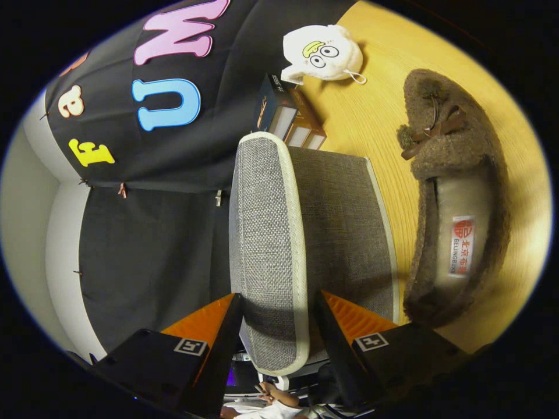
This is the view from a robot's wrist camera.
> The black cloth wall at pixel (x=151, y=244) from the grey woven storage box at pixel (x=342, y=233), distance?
around 46.7 in
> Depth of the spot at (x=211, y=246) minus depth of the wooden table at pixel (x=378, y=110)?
around 34.3 in
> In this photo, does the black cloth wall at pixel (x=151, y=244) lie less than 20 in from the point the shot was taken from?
no
